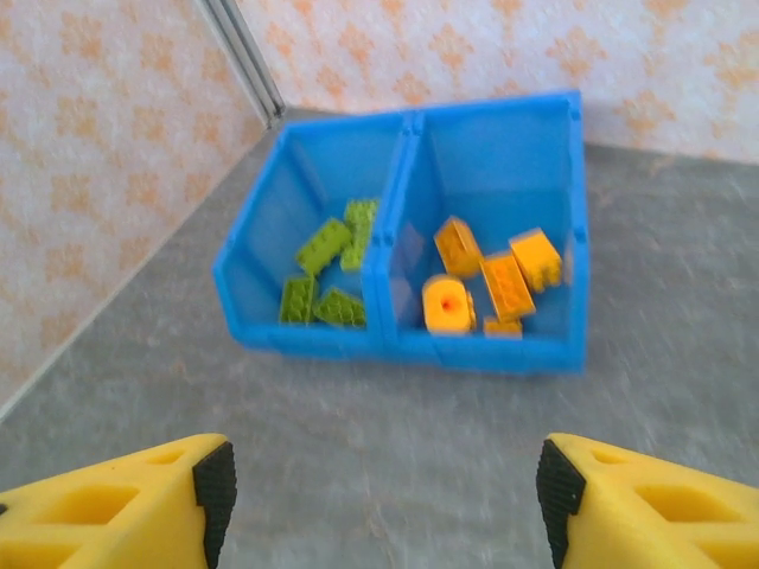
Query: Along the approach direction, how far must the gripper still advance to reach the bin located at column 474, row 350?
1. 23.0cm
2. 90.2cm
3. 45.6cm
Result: 1
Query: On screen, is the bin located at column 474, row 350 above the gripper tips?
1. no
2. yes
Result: 2
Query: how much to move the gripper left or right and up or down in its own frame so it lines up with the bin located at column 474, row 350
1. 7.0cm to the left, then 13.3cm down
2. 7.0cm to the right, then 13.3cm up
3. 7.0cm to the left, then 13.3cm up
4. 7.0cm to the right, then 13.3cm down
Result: 4
